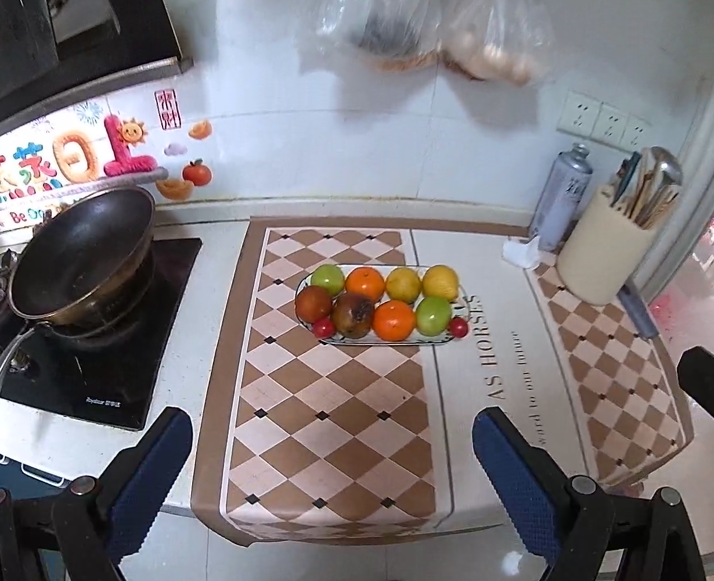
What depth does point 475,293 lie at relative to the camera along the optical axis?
0.608 m

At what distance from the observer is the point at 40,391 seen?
1.334 ft

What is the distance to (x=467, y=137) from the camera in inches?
23.64

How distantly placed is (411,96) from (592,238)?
0.410 meters

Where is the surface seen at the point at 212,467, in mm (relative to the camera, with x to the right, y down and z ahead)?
(-182, 225, 385)

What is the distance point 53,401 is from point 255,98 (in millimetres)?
614

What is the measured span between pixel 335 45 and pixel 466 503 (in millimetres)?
594

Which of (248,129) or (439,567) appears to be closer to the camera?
(248,129)

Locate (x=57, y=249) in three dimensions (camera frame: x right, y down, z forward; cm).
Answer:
(-56.2, -8.7, 49.3)

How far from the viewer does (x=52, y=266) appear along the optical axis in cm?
47.6

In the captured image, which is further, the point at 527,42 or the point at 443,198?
the point at 443,198

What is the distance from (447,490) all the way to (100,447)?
48.4 cm

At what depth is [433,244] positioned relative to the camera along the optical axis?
68.5 centimetres

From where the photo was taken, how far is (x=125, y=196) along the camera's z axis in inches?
20.90

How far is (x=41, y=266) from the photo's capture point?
457mm

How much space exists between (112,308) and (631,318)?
0.979m

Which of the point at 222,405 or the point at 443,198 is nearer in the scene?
the point at 222,405

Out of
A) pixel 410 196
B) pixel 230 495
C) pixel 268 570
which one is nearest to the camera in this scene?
pixel 230 495

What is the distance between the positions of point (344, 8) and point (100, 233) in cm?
56.1

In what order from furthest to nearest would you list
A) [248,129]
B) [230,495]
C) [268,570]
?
[268,570] > [248,129] > [230,495]

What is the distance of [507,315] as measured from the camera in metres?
0.579

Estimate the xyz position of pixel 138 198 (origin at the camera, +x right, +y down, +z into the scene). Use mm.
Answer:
(-378, -167, 522)

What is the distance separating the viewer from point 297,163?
2.085ft
